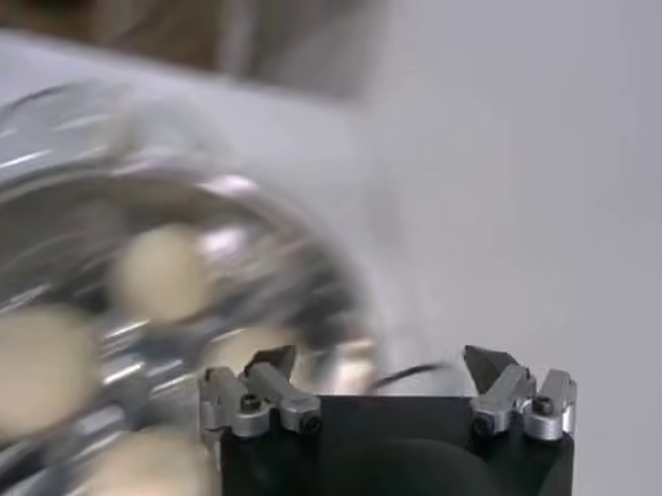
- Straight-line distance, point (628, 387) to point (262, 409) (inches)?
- 11.3 in
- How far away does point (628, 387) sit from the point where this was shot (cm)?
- 30.2 cm
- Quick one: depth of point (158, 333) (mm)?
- 349 mm
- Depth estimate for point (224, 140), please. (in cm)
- 66.7 cm
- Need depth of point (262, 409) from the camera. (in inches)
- 5.8 in
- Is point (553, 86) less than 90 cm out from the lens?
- Yes
